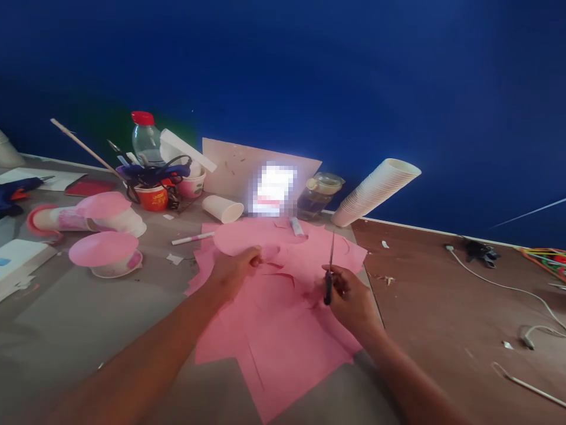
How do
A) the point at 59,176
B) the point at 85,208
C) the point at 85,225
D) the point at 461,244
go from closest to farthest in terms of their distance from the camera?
1. the point at 85,208
2. the point at 85,225
3. the point at 59,176
4. the point at 461,244

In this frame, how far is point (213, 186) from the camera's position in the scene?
486 millimetres

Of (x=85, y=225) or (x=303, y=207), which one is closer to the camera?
(x=85, y=225)

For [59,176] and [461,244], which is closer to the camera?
[59,176]

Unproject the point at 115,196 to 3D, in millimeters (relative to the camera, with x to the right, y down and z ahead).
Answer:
(-272, -34, 280)

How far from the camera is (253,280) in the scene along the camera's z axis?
0.330 metres

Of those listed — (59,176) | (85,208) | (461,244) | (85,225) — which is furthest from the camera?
(461,244)

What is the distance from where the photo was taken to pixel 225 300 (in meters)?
0.255

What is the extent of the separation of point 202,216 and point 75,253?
8.78 inches

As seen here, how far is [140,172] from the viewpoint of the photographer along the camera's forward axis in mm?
304

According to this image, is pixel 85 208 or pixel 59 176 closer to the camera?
pixel 85 208

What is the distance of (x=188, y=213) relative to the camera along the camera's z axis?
0.416 meters

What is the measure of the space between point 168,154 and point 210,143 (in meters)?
0.088

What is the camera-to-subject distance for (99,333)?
275 mm

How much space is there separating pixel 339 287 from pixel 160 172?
40.1 cm

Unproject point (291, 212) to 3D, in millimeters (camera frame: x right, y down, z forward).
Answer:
(21, 0, 481)

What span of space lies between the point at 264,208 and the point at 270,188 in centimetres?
7.0

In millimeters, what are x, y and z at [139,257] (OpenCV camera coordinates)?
(-251, 105, 305)

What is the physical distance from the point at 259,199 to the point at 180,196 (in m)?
0.201

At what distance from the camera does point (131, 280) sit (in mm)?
284

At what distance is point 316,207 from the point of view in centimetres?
46.1

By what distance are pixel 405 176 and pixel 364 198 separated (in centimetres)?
8.9

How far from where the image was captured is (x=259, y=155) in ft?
1.292
